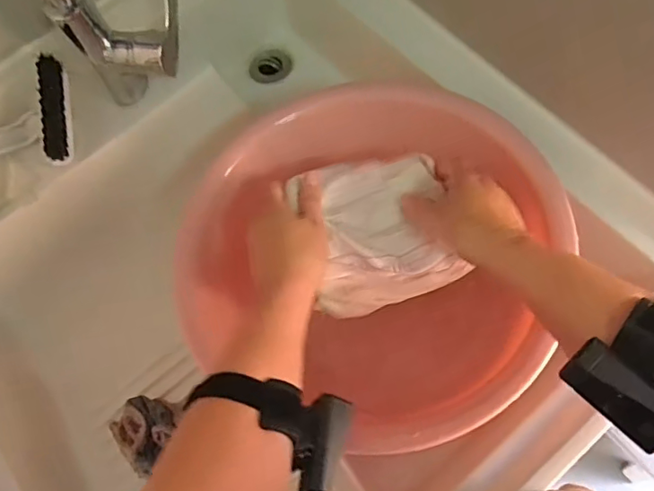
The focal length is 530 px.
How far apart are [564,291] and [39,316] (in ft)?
1.982

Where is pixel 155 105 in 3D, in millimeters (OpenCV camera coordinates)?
(-204, -167, 681)

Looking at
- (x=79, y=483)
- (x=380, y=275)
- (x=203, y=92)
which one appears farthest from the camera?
(x=203, y=92)

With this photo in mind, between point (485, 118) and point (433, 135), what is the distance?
0.057m

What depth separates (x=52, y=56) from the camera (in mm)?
615

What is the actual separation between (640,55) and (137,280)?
0.638 m

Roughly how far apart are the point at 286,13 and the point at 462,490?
65.8 cm

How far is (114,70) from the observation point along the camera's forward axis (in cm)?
62.8

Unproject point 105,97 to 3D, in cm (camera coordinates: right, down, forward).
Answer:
(-25.3, -16.9, 65.5)

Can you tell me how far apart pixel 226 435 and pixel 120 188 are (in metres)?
0.468

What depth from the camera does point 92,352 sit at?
0.709m

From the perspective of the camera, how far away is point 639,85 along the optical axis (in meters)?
0.494

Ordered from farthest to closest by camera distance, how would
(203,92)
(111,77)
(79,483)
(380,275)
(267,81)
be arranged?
(267,81) → (203,92) → (111,77) → (79,483) → (380,275)

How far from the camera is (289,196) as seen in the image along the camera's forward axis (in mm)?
499

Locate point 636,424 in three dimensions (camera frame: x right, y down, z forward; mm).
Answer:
(181, 104, 289)

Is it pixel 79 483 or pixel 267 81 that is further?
pixel 267 81

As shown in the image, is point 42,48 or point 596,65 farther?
point 42,48

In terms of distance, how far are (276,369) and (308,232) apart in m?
0.124

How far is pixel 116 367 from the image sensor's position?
0.723 metres

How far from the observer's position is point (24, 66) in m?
0.616

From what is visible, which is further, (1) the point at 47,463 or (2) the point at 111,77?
(2) the point at 111,77

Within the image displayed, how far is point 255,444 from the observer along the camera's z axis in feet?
1.046

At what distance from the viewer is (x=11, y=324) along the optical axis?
2.142 feet
